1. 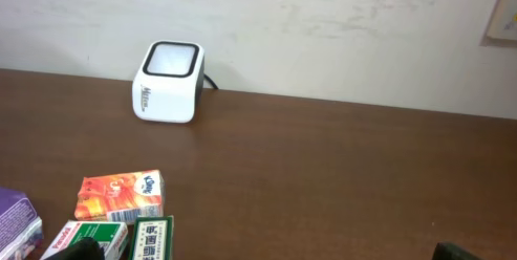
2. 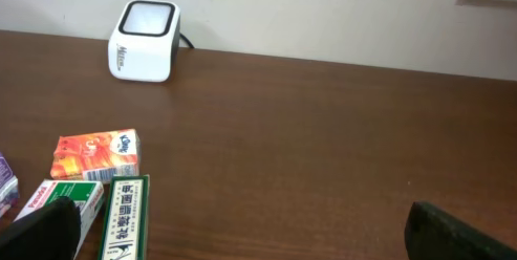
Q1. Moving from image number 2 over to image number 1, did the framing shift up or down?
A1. up

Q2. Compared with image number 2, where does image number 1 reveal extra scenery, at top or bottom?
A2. top

